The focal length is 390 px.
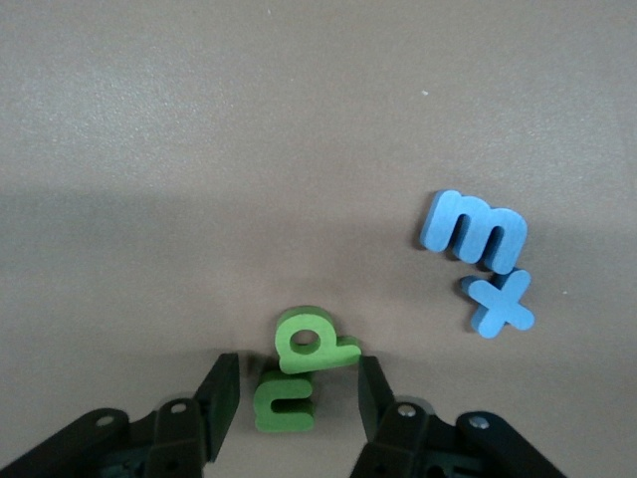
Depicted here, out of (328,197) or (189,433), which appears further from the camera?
(328,197)

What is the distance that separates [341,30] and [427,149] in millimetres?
54

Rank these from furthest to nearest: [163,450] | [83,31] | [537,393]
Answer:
1. [537,393]
2. [83,31]
3. [163,450]

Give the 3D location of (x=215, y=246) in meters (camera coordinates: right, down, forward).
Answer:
(-0.042, 0.001, 0.152)

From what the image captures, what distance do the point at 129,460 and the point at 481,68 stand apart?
172 mm

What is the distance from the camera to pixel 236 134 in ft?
0.481

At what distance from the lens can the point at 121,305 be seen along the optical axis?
155 millimetres

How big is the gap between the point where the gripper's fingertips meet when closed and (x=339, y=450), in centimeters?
3.2

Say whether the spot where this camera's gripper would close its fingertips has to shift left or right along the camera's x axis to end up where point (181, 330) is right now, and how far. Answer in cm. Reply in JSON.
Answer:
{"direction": "left", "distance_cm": 4.7}

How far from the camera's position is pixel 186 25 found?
141 millimetres

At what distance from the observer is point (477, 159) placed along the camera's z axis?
14.8 cm

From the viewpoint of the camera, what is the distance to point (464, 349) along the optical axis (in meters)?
0.158

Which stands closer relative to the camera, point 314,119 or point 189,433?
point 189,433

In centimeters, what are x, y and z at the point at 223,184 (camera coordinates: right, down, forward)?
(-3.8, -2.3, 14.9)

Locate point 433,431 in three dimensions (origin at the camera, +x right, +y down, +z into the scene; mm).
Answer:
(33, 55, 112)

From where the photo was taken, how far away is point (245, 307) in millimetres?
156

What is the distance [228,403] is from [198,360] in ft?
0.079

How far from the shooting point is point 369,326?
0.515 feet

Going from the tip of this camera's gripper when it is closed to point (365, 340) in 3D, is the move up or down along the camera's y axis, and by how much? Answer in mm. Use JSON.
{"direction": "up", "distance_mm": 23}

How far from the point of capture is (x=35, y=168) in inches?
5.83

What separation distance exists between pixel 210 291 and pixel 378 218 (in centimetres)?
7.3

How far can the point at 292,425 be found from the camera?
5.99 inches

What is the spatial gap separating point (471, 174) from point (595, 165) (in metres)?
0.049

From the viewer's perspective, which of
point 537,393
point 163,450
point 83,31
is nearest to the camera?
point 163,450

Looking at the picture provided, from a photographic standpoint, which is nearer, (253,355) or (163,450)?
(163,450)

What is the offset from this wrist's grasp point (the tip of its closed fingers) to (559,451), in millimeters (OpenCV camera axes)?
(113, 28, 0)

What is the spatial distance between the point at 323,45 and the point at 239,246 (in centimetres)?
8.2
